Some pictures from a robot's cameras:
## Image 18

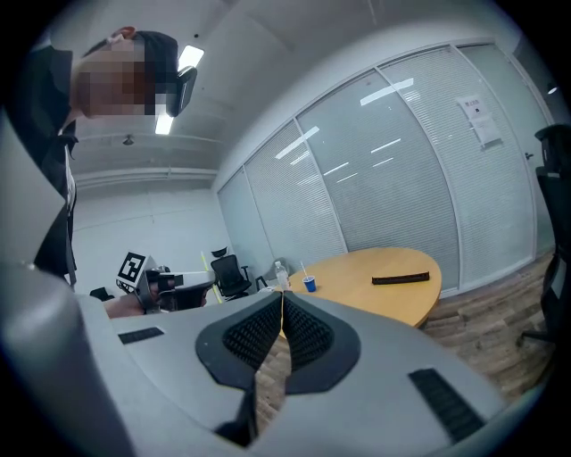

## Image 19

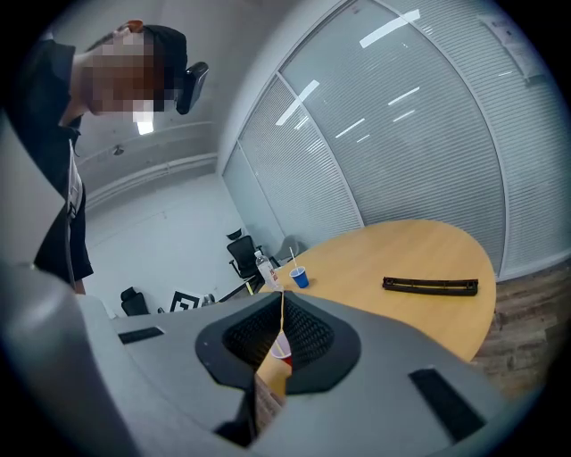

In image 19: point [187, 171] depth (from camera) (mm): 2419
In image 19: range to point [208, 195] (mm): 2585
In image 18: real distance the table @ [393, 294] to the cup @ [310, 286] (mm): 424
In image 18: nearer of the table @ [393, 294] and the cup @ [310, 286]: table
